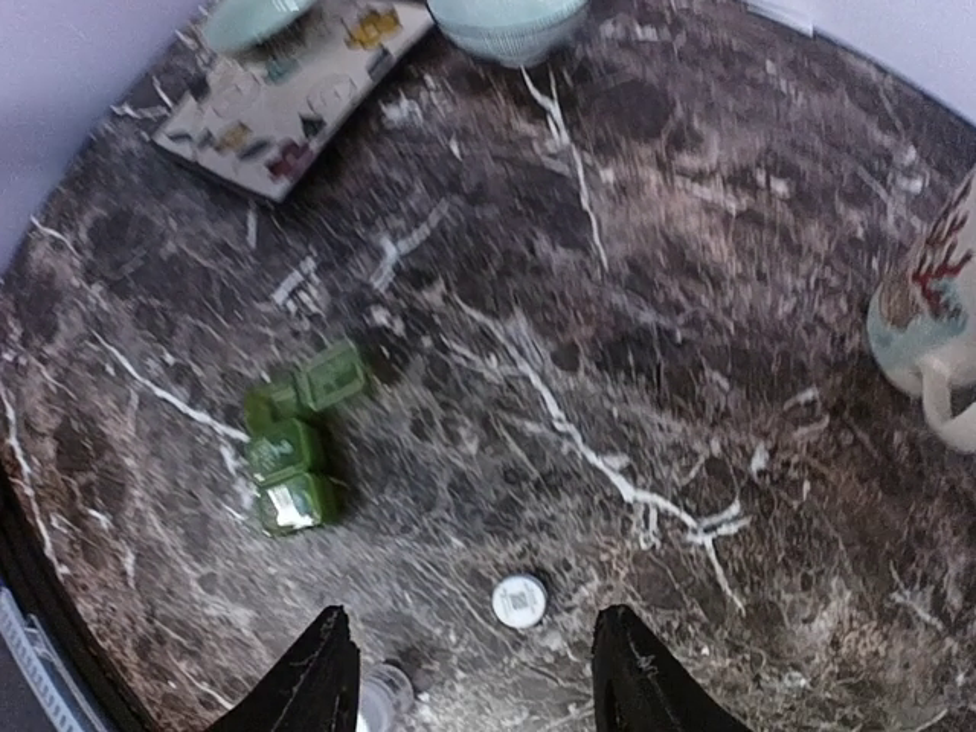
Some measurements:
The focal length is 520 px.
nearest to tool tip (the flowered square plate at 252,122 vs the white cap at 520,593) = white cap
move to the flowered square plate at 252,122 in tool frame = 0.182 m left, then 0.108 m up, then 0.354 m forward
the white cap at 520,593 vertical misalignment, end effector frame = 0.112 m down
